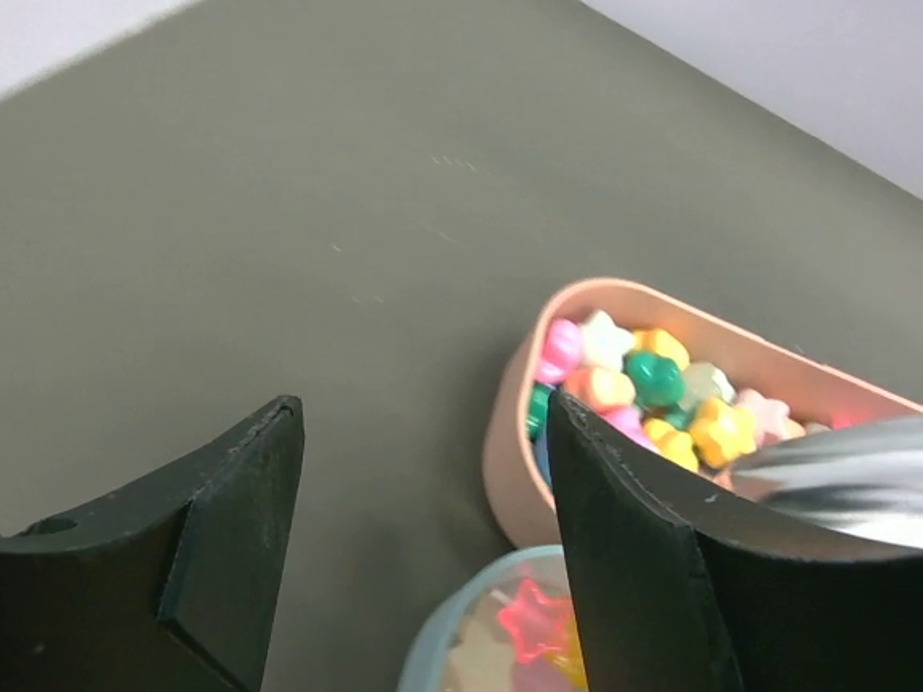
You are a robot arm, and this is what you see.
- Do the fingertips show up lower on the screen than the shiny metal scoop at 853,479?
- No.
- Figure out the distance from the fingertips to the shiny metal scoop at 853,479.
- The shiny metal scoop at 853,479 is 0.130 m away.
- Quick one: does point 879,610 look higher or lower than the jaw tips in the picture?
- Point 879,610 is lower in the picture.
